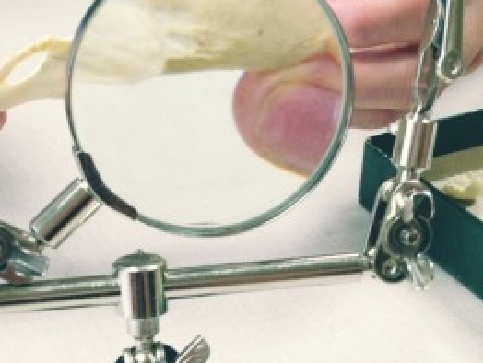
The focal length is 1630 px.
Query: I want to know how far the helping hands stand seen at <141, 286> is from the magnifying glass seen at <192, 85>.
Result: About 4.8 cm.
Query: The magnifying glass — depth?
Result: About 35.3 cm.
